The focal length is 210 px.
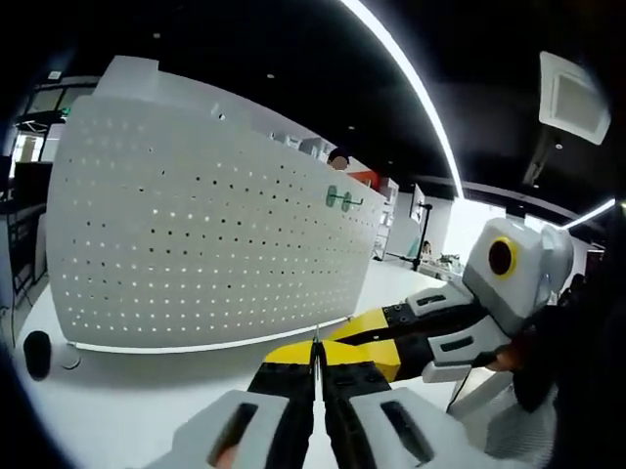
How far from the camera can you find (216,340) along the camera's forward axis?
0.306 meters

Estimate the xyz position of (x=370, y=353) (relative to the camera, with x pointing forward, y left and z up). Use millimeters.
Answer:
(106, -32, -65)

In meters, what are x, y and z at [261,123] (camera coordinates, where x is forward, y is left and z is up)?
(2.527, 0.756, 1.686)

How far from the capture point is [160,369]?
0.201m

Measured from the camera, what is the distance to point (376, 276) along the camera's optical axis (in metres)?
1.274

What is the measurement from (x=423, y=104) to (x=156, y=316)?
268.5cm

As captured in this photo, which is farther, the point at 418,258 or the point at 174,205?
the point at 418,258

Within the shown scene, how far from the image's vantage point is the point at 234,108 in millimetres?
2187

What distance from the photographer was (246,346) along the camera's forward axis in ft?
1.138

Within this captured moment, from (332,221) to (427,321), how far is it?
0.324 meters

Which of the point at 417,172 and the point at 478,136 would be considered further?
the point at 417,172

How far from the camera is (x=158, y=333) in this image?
0.231 metres

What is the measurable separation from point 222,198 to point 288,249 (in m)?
0.151

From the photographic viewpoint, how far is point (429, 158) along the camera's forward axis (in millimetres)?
3624

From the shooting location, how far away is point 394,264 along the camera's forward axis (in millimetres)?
2043

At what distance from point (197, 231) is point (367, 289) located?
82.6 cm

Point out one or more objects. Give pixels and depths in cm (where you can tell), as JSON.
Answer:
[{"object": "white perforated mounting plate", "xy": [197, 234], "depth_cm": 25.5}, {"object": "white table", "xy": [117, 411]}]

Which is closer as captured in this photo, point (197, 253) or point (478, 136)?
point (197, 253)
